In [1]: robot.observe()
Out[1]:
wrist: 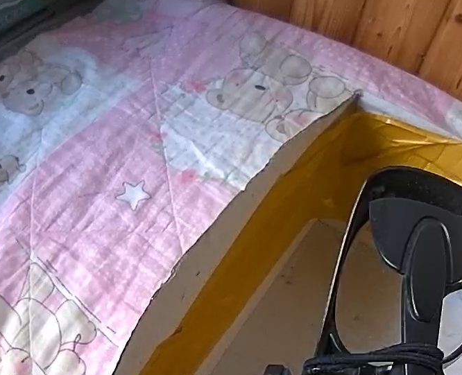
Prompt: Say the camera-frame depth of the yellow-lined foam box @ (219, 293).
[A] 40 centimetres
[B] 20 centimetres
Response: B

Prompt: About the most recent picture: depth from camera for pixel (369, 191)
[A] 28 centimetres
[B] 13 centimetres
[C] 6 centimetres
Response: B

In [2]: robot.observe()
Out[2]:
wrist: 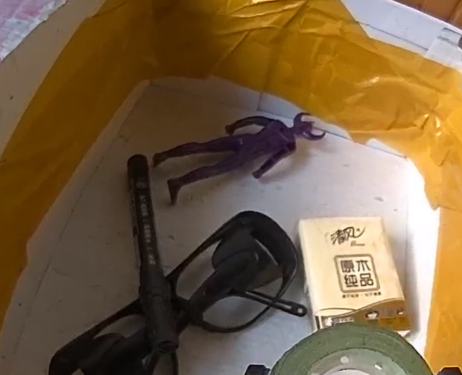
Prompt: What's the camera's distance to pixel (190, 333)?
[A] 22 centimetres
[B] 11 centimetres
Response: A

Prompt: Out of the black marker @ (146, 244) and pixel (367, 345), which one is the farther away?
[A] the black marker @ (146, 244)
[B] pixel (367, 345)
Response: A

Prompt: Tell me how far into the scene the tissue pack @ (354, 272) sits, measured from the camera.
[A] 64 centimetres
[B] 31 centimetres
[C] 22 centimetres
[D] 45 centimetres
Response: C

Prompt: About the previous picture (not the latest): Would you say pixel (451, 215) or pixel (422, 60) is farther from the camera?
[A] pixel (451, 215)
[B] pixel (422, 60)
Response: B

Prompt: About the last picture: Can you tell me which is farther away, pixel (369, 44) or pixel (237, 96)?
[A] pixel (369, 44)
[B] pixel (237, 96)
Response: B

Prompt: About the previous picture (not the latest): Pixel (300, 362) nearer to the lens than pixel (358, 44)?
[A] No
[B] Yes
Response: B

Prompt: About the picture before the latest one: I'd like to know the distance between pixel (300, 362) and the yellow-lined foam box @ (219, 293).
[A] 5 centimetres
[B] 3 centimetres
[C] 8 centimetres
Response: C

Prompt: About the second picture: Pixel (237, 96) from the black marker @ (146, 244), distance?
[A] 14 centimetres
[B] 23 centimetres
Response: A

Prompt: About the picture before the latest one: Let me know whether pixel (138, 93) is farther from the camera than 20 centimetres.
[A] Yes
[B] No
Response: A

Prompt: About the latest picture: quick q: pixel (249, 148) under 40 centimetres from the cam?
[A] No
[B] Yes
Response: B

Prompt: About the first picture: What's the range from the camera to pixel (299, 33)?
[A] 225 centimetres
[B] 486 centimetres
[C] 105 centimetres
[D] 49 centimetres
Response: D

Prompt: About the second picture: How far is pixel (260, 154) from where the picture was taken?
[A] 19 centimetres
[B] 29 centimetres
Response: B

